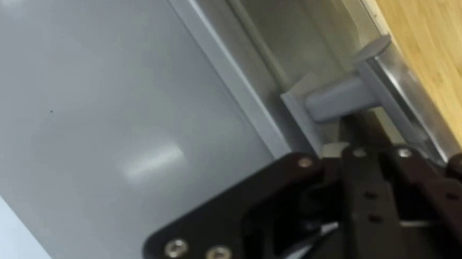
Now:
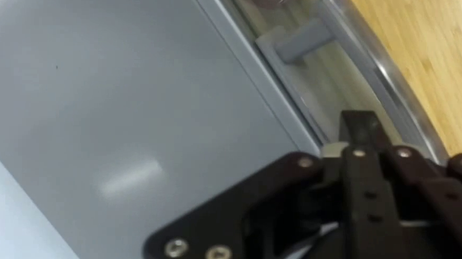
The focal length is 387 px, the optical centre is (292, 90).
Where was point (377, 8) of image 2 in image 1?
[405, 7]
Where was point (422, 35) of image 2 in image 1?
[456, 37]
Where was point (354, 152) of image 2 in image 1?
on the gripper
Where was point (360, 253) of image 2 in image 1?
on the gripper
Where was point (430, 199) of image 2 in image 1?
on the gripper
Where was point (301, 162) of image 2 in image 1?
on the gripper
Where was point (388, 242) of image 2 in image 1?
on the gripper
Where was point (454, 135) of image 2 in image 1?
out of view
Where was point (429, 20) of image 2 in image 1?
out of view
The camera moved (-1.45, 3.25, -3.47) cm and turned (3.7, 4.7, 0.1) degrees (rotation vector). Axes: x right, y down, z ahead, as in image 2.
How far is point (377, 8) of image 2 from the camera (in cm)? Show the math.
In image 1: (405, 7)
Lens distortion: small
With the camera's turn undone = (405, 7) rotated by (-3.7, -4.7, -0.1) degrees = (370, 34)
Shift in y = 34 − 8 = 26 px
Pixels from centre = 34 − 90 = -56 px
Depth = (focal length × move down − pixels from centre × move ahead) / shift = (387 × 3.25 − (-56) × (-3.47)) / 26 = (1257.75 − 194.32) / 26 = 1063.43 / 26 = 40.9 cm
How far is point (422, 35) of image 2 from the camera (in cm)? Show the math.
In image 1: (456, 37)
Lens distortion: small
With the camera's turn undone = (456, 37) rotated by (-3.7, -4.7, -0.1) degrees = (419, 63)
Shift in y = 63 − 35 = 28 px
Pixels from centre = 63 − 90 = -27 px
Depth = (focal length × move down − pixels from centre × move ahead) / shift = (387 × 3.25 − (-27) × (-3.47)) / 28 = (1257.75 − 93.69) / 28 = 1164.06 / 28 = 41.6 cm
